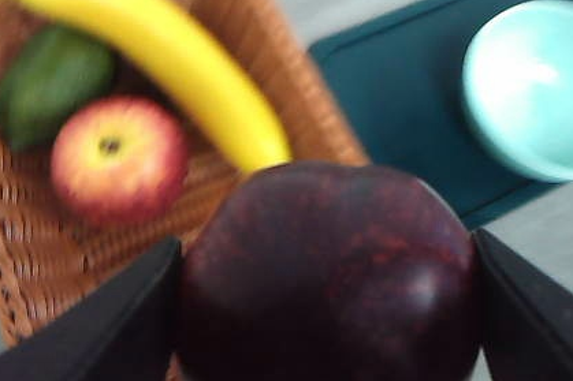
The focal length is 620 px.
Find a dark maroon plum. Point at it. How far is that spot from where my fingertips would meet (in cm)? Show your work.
Where the fingertips would meet: at (333, 250), depth: about 12.3 cm
Dark maroon plum: at (328, 292), depth: about 9.3 cm
Forward = object depth - fingertip depth = 9.3 - 12.3 = -3.0 cm
Right of the fingertips: about -0.1 cm
Down from the fingertips: about -0.1 cm
Distance = sqrt(forward^2 + right^2 + down^2) = sqrt((-3.0)^2 + (-0.1)^2 + (-0.1)^2) = 3.0 cm
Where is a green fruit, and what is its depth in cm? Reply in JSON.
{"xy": [49, 81], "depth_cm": 34.4}
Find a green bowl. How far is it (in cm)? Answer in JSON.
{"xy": [565, 92], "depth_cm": 43.7}
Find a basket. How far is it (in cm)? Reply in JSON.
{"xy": [33, 239], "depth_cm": 33.1}
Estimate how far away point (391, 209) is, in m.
0.102
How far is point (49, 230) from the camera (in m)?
0.346
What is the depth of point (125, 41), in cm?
34.8
